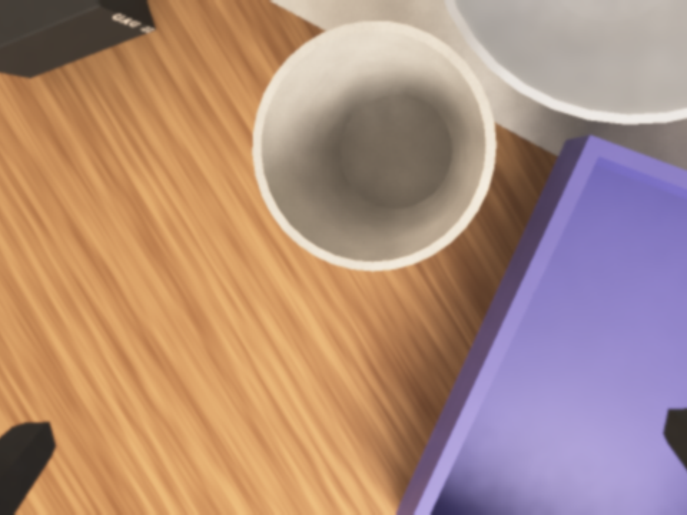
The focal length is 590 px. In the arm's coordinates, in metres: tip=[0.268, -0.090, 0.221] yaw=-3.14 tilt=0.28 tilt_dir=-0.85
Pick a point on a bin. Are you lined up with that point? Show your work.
Bin: pixel (623, 345)
Spot straight below the gripper: (431, 242)
Error right in the picture ≈ 0.085 m
Error up in the picture ≈ -0.046 m
Picture right, in the arm's axes = (cos(yaw), sin(yaw)) = (cos(-3.14), sin(-3.14)) = (-1.000, -0.002)
Picture up, in the arm's axes = (-sin(yaw), cos(yaw)) = (0.002, -1.000)
Move = error right × picture right + error up × picture up = 0.085 × (-1.000, -0.002) + (-0.046) × (0.002, -1.000) = (-0.085, 0.046) m
Goal = tip + move = (0.268, -0.090) + (-0.085, 0.046) = (0.183, -0.044) m
Distance to move = √((-0.085)² + 0.046²) = 0.097 m
Lined up (within 0.02 m)? 0.097 ≥ 0.02, so no
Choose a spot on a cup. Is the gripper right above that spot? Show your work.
Cup: pixel (374, 145)
Spot straight below the gripper: (431, 242)
Error right in the picture ≈ -0.026 m
Error up in the picture ≈ 0.046 m
Picture right, in the arm's axes = (cos(yaw), sin(yaw)) = (cos(-3.14), sin(-3.14)) = (-1.000, -0.002)
Picture up, in the arm's axes = (-sin(yaw), cos(yaw)) = (0.002, -1.000)
Move = error right × picture right + error up × picture up = -0.026 × (-1.000, -0.002) + 0.046 × (0.002, -1.000) = (0.026, -0.046) m
Goal = tip + move = (0.268, -0.090) + (0.026, -0.046) = (0.294, -0.136) m
Distance to move = √(0.026² + (-0.046)²) = 0.053 m
Lined up (within 0.02 m)? 0.053 ≥ 0.02, so no
